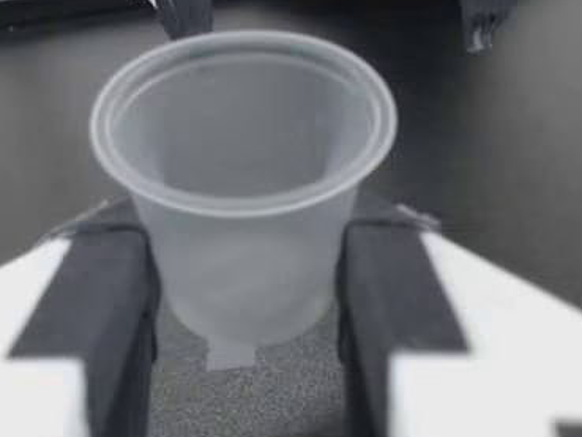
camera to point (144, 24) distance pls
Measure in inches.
I'd say 24.8 inches.
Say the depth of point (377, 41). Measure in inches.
Close to 22.1 inches.
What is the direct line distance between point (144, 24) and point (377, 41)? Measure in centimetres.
It's about 15.8 centimetres.
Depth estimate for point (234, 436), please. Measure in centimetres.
It's roughly 34.2 centimetres from the lens.
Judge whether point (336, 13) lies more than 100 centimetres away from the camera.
No.
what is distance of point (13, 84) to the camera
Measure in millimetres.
About 590 millimetres.
